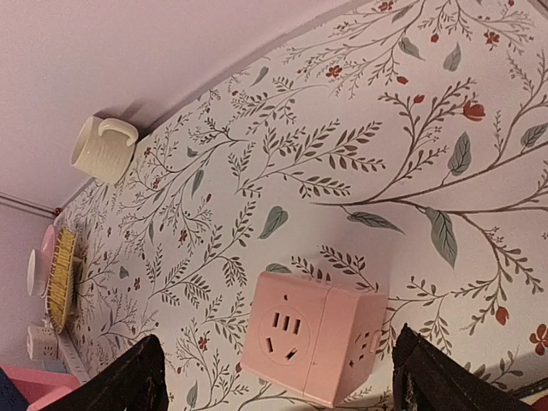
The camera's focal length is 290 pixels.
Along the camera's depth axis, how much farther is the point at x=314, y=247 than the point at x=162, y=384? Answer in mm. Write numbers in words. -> One hundred eighteen millimetres.
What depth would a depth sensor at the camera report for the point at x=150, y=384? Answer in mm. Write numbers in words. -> Eighty millimetres.
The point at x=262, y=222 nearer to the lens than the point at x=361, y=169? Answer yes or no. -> No.
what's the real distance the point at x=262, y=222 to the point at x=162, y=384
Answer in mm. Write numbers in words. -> One hundred sixty-four millimetres.
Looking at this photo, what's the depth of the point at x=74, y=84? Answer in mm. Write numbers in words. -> Three hundred forty-three millimetres.
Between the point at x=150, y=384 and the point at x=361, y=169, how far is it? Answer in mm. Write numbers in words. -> One hundred eighty-one millimetres.
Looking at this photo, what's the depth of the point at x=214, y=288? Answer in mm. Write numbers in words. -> Two hundred fifty-two millimetres.
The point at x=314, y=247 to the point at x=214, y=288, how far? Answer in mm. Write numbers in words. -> One hundred five millimetres.
